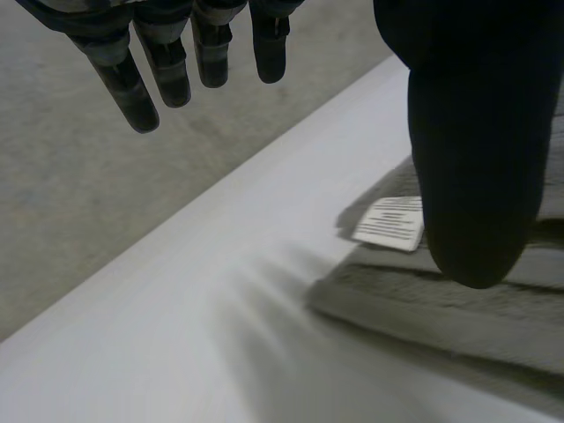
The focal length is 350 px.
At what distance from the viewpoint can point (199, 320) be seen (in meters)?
0.391

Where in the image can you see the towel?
[432, 304]

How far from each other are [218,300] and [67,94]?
0.438m

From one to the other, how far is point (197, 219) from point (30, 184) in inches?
10.79

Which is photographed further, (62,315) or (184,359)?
(62,315)

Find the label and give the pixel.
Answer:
(392, 223)

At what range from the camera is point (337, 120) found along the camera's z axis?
66.0 cm

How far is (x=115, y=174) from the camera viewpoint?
611 mm

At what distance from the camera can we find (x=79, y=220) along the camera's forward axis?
598mm

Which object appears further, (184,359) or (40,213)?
(40,213)

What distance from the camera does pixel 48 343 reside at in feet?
1.616

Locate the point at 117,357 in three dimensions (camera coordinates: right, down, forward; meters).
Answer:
(-0.195, 0.169, 0.405)

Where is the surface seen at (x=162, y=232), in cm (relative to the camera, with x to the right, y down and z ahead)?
(-21.7, 3.2, 62.4)

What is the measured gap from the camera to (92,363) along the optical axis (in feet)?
1.365

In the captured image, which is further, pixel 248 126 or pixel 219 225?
pixel 248 126

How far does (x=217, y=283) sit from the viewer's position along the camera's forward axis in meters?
0.428

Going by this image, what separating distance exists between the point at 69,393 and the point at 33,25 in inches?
21.02

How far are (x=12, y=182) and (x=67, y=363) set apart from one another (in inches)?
12.17

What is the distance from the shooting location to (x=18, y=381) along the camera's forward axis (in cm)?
44.3
